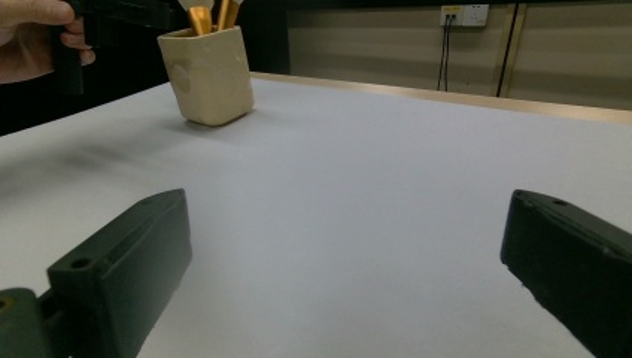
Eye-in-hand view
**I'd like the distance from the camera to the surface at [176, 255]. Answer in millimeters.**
The camera sees the surface at [176, 255] at a depth of 79 mm.

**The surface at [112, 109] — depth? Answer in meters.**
The range from the camera to the surface at [112, 109] is 0.519 m.

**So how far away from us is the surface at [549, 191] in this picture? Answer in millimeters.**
The camera is separated from the surface at [549, 191] by 243 mm.

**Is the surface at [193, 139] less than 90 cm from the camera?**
Yes.

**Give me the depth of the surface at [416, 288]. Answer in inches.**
The range from the camera to the surface at [416, 288] is 7.2 in.

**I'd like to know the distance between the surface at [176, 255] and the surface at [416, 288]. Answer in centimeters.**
Taking depth into account, the surface at [176, 255] and the surface at [416, 288] are 14.4 cm apart.

